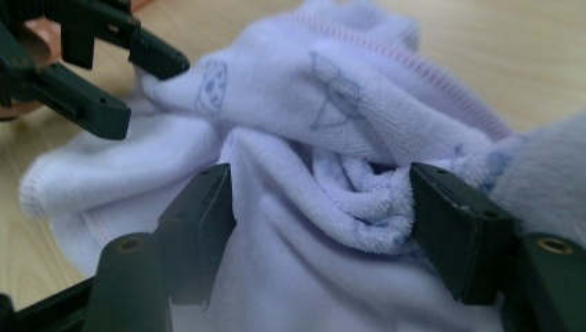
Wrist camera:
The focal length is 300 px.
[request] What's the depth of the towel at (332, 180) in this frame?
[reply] 121 mm
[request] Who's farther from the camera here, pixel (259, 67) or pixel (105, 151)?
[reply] pixel (105, 151)
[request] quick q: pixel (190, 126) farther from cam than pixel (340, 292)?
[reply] yes
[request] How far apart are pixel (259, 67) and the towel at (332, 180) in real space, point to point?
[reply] 60 mm
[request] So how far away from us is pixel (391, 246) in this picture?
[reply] 96 mm
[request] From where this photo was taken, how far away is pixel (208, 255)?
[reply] 76 mm
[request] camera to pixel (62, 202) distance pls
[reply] 139 mm
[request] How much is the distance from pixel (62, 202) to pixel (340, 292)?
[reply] 131 mm
